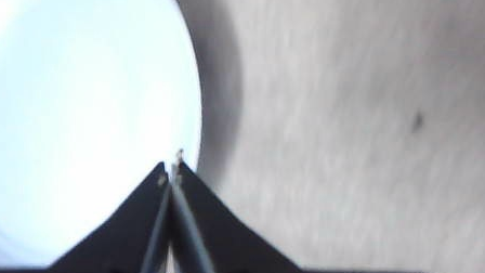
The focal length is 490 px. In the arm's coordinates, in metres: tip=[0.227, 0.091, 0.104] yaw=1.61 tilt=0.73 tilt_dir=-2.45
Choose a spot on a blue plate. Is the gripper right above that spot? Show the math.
Blue plate: pixel (44, 93)
Going straight down, the gripper lands at: (285, 187)
Error right in the picture ≈ -0.131 m
Error up in the picture ≈ 0.048 m
Picture right, in the arm's axes = (cos(yaw), sin(yaw)) = (cos(1.61), sin(1.61)) = (-0.039, 0.999)
Picture up, in the arm's axes = (-sin(yaw), cos(yaw)) = (-0.999, -0.039)
Move = error right · picture right + error up · picture up = -0.131 · (-0.039, 0.999) + 0.048 · (-0.999, -0.039) = (-0.043, -0.133) m
New position = tip + move = (0.227, 0.091) + (-0.043, -0.133) = (0.184, -0.042) m
Distance to move = √((-0.043)² + (-0.133)²) = 0.140 m
Lined up (within 0.02 m)? 0.140 ≥ 0.02, so no
